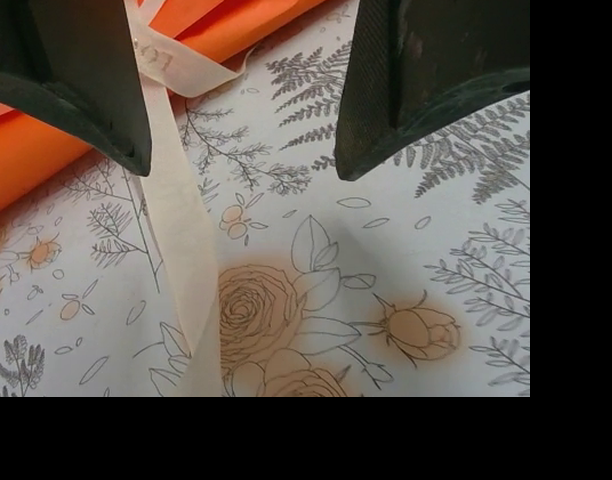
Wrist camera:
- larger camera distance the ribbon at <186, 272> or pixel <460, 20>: ribbon at <186, 272>
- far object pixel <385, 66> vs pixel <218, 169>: pixel <218, 169>
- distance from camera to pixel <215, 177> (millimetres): 206
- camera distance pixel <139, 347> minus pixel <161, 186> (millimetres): -62
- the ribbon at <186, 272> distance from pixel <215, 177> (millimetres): 53
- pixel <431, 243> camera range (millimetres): 143
